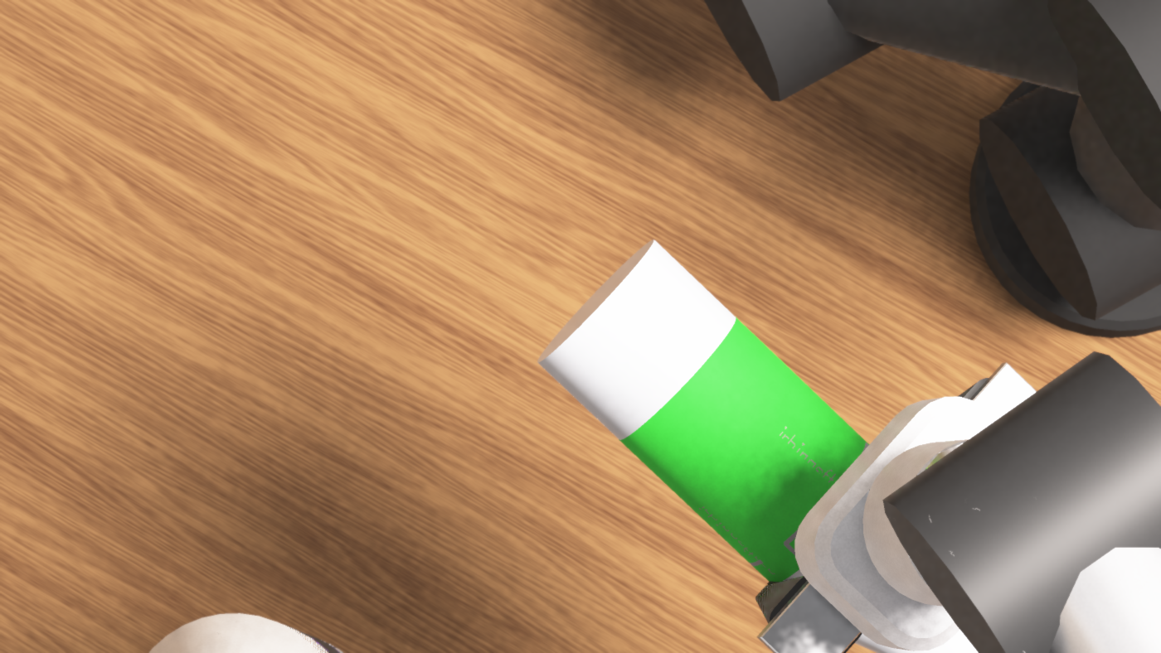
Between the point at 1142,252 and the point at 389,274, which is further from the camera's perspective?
the point at 389,274

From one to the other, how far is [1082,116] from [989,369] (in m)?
0.208

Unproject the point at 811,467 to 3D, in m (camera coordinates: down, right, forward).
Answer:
(0.049, 0.080, 1.164)

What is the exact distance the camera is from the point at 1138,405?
901mm

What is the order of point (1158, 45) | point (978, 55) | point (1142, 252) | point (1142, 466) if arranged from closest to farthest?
point (1142, 466)
point (1158, 45)
point (978, 55)
point (1142, 252)

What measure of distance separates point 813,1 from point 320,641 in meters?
0.349

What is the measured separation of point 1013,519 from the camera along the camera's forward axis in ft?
2.937

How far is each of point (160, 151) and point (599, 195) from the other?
0.688 ft

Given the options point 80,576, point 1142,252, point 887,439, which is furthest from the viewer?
point 80,576

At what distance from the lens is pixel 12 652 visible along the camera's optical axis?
1559 mm

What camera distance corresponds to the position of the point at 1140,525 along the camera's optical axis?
896mm

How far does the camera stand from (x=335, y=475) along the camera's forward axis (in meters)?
1.568

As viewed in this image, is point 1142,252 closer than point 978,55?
No

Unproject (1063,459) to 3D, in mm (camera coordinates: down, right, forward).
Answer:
(36, 130, 900)

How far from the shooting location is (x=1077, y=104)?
4.722 ft

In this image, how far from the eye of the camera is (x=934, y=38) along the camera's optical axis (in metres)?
1.335

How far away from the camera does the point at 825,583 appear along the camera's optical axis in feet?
3.448

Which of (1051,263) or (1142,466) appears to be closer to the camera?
(1142,466)

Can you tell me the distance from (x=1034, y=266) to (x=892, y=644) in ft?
1.707

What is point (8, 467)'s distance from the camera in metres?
1.570

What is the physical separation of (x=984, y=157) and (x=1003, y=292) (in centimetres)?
6.9

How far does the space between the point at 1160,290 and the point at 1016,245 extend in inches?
2.73

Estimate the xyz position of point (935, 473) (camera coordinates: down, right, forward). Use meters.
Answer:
(0.040, 0.097, 0.918)
